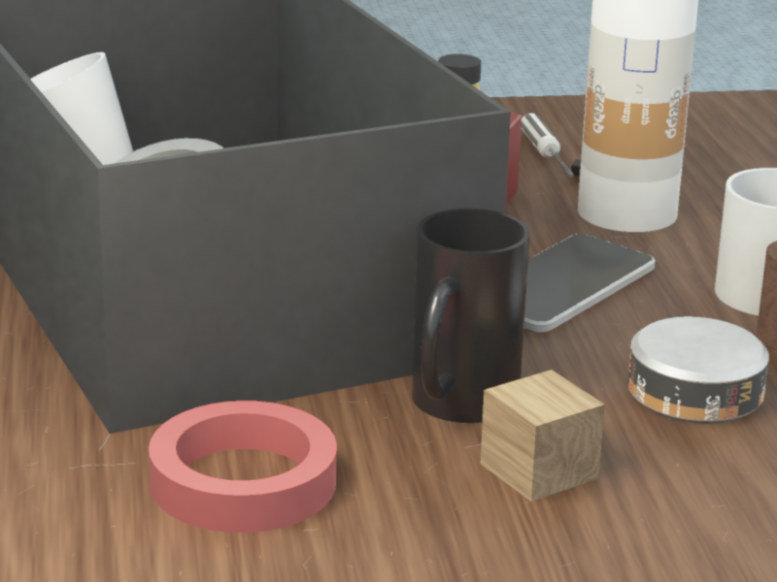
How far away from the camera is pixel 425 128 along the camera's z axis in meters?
1.143

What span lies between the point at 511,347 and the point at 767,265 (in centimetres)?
20.5

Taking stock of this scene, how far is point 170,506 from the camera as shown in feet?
3.456

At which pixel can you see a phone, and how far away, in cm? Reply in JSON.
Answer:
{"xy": [577, 278], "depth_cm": 133.1}

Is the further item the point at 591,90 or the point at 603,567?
the point at 591,90

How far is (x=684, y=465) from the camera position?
3.674 ft

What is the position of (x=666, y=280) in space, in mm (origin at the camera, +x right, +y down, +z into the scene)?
(197, -7, 1351)

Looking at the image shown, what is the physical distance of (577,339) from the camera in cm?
126.5

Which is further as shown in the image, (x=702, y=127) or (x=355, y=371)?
(x=702, y=127)

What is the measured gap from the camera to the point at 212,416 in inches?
43.68

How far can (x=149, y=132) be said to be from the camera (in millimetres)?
1484

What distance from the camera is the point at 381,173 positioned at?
3.747 feet

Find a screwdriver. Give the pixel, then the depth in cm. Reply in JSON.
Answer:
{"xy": [542, 139], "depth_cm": 155.6}

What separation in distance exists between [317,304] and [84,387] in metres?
0.154

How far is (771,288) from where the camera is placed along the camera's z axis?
4.084ft

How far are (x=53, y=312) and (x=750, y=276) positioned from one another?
1.530 ft

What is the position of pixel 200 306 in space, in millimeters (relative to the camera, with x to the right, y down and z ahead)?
(-111, 9, 1127)

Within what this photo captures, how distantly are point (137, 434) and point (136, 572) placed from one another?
0.147m

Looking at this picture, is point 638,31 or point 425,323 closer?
point 425,323
